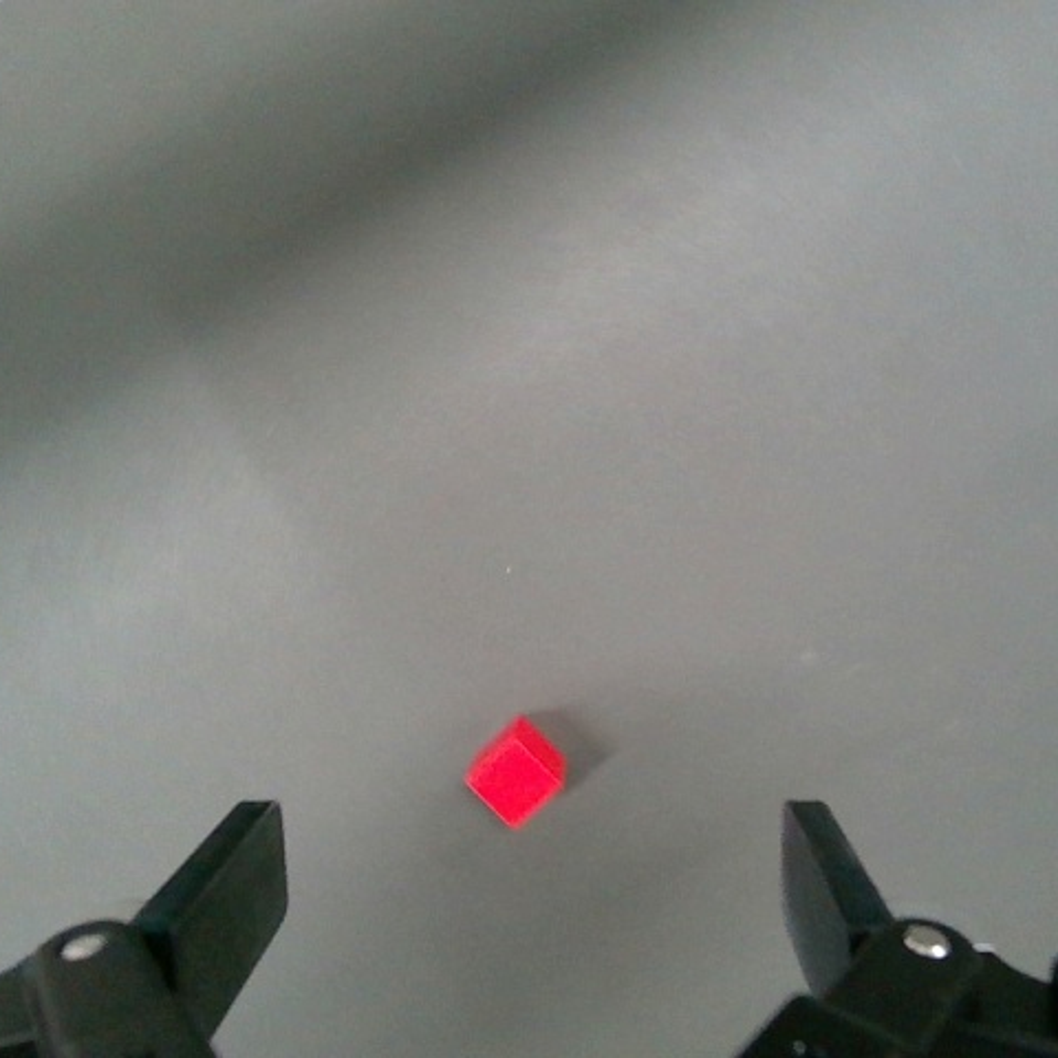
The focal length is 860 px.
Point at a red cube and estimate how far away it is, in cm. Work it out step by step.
Location: (519, 770)
Opposite edges: (486, 803), (548, 741)
Size in the image = √((548 - 486)² + (803 - 741)²) = 88 px
Real size ≈ 4.5 cm
Depth = focal length · real size / size in the image = 860 · 4.5 / 88 = 44.0 cm
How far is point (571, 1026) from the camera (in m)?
0.475
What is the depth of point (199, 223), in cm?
44.7
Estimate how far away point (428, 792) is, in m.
0.467
